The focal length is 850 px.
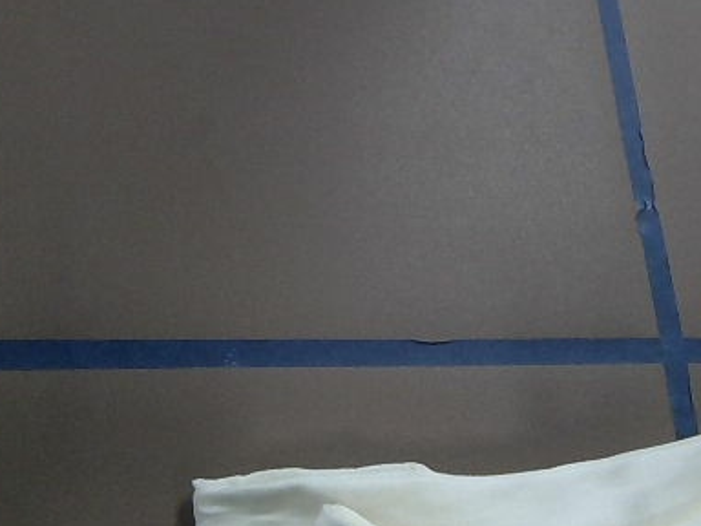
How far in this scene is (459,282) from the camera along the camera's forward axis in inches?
12.38

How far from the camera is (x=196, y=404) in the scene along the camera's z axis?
0.285 m

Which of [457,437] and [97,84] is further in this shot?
[97,84]

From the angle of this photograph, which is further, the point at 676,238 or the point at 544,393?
the point at 676,238

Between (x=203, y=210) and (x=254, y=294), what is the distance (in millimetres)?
37

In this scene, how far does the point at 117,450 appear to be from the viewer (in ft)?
0.904

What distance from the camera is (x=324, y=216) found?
316 millimetres

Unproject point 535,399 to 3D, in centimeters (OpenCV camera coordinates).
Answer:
(6.7, 4.9, 30.4)

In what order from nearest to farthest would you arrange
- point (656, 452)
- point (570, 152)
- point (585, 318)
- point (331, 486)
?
1. point (331, 486)
2. point (656, 452)
3. point (585, 318)
4. point (570, 152)

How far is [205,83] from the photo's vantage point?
328 mm

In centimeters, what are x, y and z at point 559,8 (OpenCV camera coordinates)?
(9.1, -11.1, 37.0)

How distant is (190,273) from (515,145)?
5.44 inches

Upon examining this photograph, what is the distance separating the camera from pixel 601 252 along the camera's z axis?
12.98 inches

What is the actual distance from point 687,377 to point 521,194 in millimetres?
94

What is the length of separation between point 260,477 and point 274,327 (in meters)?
0.053

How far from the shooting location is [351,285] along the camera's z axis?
0.307 metres

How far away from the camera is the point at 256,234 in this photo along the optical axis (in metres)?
0.309

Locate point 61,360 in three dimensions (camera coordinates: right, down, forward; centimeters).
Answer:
(-9.5, 3.2, 28.2)

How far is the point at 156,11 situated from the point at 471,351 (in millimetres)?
178

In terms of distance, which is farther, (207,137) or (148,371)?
(207,137)

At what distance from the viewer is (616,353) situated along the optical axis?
0.315m

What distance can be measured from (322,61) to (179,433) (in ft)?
0.510

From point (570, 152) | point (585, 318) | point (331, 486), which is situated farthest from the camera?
point (570, 152)
